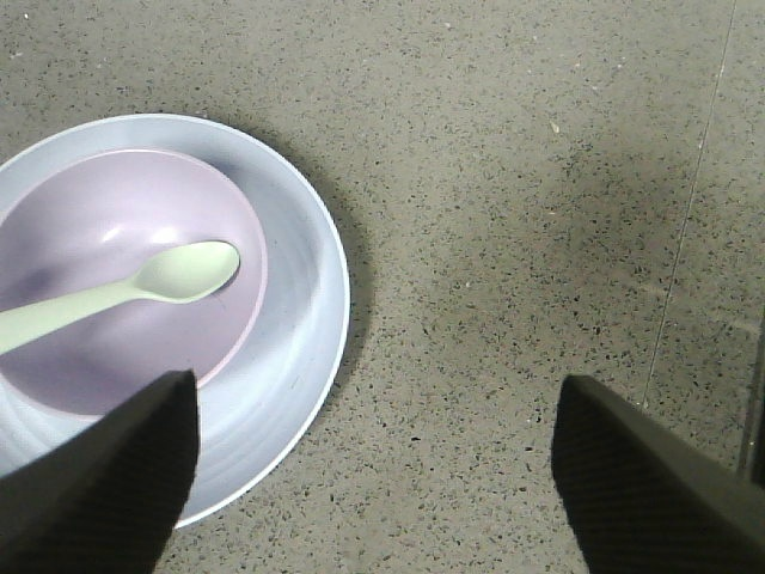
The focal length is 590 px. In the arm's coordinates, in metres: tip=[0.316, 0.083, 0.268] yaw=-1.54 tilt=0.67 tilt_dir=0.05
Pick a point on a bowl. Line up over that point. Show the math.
Bowl: at (121, 206)
Where the gripper would land: (377, 438)
Error right in the picture: about -0.146 m
Error up in the picture: about 0.123 m
Picture right, in the arm's axes = (cos(yaw), sin(yaw)) = (cos(-1.54), sin(-1.54)) = (0.031, -1.000)
Picture up, in the arm's axes = (-sin(yaw), cos(yaw)) = (1.000, 0.031)
Move = error right * picture right + error up * picture up = -0.146 * (0.031, -1.000) + 0.123 * (1.000, 0.031) = (0.118, 0.150) m
New position = tip + move = (0.316, 0.083) + (0.118, 0.150) = (0.434, 0.233) m
Length of the move = sqrt(0.118^2 + 0.150^2) = 0.191 m
Lined up before the move (within 0.02 m)? 0.191 >= 0.02, so no
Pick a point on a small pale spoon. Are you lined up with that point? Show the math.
Small pale spoon: at (189, 272)
Where the gripper would land: (377, 438)
Error right in the picture: about -0.103 m
Error up in the picture: about 0.084 m
Picture right, in the arm's axes = (cos(yaw), sin(yaw)) = (cos(-1.54), sin(-1.54)) = (0.031, -1.000)
Picture up, in the arm's axes = (-sin(yaw), cos(yaw)) = (1.000, 0.031)
Move = error right * picture right + error up * picture up = -0.103 * (0.031, -1.000) + 0.084 * (1.000, 0.031) = (0.081, 0.106) m
New position = tip + move = (0.316, 0.083) + (0.081, 0.106) = (0.397, 0.189) m
Length of the move = sqrt(0.081^2 + 0.106^2) = 0.133 m
Lined up (within 0.02 m)? 0.133 >= 0.02, so no
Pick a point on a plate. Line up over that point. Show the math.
Plate: at (264, 400)
Where the gripper would land: (377, 438)
Error right in the picture: about -0.060 m
Error up in the picture: about 0.019 m
Picture right, in the arm's axes = (cos(yaw), sin(yaw)) = (cos(-1.54), sin(-1.54)) = (0.031, -1.000)
Picture up, in the arm's axes = (-sin(yaw), cos(yaw)) = (1.000, 0.031)
Move = error right * picture right + error up * picture up = -0.060 * (0.031, -1.000) + 0.019 * (1.000, 0.031) = (0.017, 0.061) m
New position = tip + move = (0.316, 0.083) + (0.017, 0.061) = (0.333, 0.144) m
Length of the move = sqrt(0.017^2 + 0.061^2) = 0.063 m
Lined up before the move (within 0.02 m)? 0.063 >= 0.02, so no
